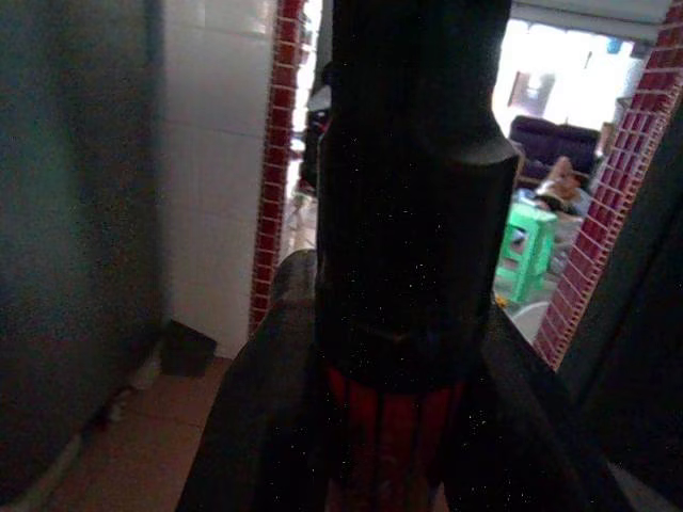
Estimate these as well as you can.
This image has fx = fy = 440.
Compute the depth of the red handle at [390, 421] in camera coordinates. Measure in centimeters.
6.1
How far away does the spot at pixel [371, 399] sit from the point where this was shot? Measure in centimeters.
6.1
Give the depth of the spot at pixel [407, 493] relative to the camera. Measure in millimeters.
67
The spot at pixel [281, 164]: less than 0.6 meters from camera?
No
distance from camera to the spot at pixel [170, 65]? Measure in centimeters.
98.1
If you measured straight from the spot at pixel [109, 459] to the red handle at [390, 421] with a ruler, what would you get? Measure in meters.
1.088
